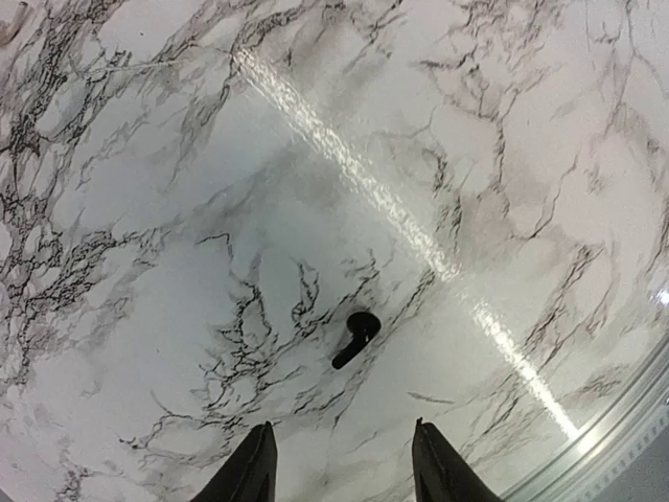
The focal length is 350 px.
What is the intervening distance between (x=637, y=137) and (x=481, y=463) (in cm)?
22.7

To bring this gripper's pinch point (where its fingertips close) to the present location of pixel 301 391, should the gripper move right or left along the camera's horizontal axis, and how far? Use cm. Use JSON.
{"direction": "left", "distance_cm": 2.1}

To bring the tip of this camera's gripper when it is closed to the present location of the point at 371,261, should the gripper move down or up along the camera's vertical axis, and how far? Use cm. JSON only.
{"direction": "up", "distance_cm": 5.2}

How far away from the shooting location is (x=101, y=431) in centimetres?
17.5

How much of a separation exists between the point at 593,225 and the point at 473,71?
10.6 cm

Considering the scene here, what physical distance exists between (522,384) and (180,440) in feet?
0.673

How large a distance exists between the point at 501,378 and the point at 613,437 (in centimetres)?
15.6

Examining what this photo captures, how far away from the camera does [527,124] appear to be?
0.484 feet

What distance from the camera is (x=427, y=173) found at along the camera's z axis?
0.151 m

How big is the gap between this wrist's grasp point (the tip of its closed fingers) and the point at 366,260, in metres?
0.084

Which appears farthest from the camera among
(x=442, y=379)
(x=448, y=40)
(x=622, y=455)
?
(x=622, y=455)

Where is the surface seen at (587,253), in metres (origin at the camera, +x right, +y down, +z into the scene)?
(0.138, -0.003, 0.164)

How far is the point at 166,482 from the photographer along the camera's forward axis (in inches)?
7.30

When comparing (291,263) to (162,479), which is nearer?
(291,263)

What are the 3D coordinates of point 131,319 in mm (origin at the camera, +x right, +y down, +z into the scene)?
(-108, 31, 159)

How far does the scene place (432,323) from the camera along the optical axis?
0.548 ft

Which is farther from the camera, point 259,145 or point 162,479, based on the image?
point 162,479

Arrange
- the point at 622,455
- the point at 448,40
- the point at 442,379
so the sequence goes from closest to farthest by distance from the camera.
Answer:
the point at 448,40, the point at 442,379, the point at 622,455

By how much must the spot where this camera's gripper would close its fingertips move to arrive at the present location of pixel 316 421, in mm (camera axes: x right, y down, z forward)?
(-14, 35, 84)

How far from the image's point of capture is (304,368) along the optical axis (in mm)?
169

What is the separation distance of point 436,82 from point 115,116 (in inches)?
5.98

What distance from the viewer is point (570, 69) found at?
14.1 cm

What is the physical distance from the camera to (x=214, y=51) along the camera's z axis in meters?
0.134

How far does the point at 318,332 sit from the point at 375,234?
5.3 centimetres

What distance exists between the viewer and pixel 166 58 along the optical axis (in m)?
0.132

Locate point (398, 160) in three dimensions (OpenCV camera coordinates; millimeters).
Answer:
(25, -43, 149)

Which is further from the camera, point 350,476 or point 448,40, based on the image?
point 350,476
